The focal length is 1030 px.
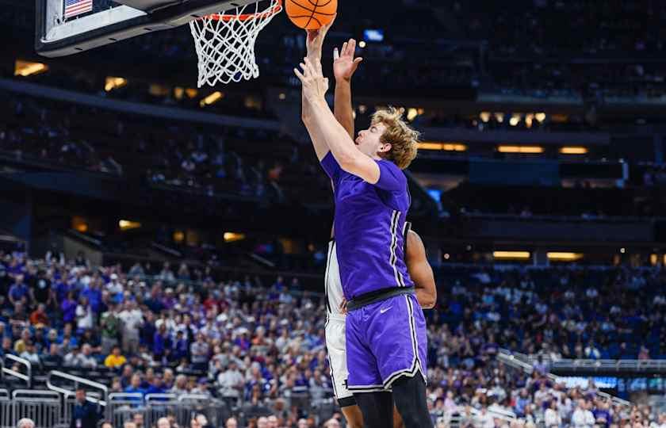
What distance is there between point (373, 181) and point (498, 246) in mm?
39440

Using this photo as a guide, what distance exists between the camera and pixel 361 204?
4695mm

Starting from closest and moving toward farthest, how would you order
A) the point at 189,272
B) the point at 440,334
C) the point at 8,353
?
the point at 8,353, the point at 440,334, the point at 189,272

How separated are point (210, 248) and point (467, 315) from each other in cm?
958

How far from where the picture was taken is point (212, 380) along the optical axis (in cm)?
1816

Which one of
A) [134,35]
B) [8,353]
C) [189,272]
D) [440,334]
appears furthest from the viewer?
[189,272]

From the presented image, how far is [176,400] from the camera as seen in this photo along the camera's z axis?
1579cm

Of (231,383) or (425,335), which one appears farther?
(231,383)

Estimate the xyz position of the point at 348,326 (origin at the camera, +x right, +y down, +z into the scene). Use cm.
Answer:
(7, 51, 468)

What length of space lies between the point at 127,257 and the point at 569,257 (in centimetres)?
2099

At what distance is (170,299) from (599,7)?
35526mm

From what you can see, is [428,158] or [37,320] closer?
[37,320]

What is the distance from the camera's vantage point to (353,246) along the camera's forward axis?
4676mm

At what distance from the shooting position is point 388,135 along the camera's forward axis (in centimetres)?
484

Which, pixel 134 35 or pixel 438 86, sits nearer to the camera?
pixel 134 35

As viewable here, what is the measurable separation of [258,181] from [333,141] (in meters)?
33.5

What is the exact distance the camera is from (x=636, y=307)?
3450 cm

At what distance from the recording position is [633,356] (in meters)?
30.8

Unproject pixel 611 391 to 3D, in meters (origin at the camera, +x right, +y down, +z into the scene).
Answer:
(7.84, 5.01, 29.00)

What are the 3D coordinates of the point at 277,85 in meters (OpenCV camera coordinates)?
(-2.30, -5.33, 42.94)

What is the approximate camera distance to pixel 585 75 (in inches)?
1885

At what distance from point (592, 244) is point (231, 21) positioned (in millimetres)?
37623

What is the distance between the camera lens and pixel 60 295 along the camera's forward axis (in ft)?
65.2
